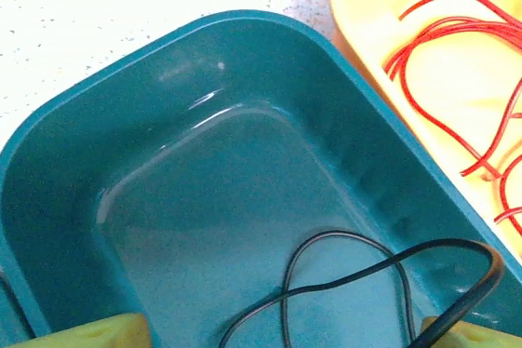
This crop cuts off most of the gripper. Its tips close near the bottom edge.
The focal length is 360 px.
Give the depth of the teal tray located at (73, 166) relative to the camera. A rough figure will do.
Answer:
18 cm
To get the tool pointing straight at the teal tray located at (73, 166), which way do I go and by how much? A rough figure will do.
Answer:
left 10 cm; up 1 cm
